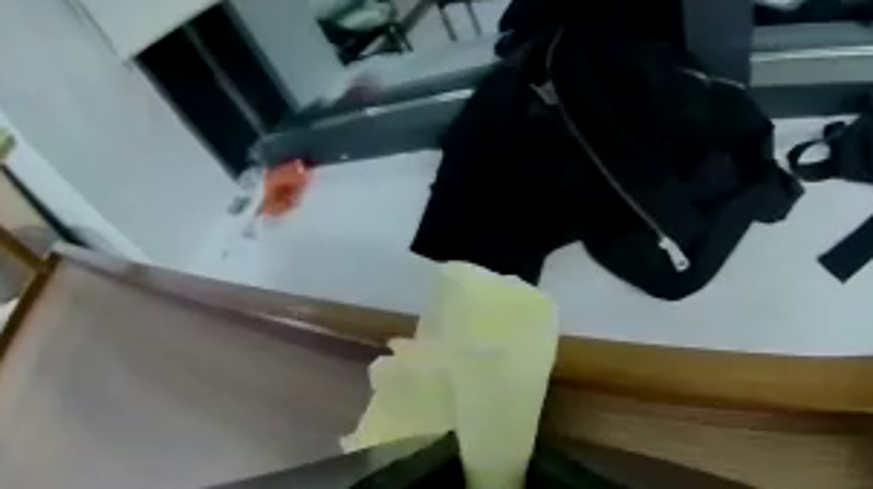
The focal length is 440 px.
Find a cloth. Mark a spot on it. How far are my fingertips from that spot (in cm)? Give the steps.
Where the fingertips would meet: at (462, 428), depth ≈ 10.7 cm
Cloth: at (596, 137), depth ≈ 44.8 cm
Forward = object depth - fingertip depth = 44.8 - 10.7 = 34.1 cm
Right of the fingertips ≈ 11.9 cm
Down from the fingertips ≈ -14.3 cm
Straight-line distance = sqrt(forward^2 + right^2 + down^2) = sqrt(34.1^2 + 11.9^2 + (-14.3)^2) = 38.8 cm
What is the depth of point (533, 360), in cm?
10.6
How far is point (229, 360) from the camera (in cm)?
15.9
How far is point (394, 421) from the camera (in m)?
0.118
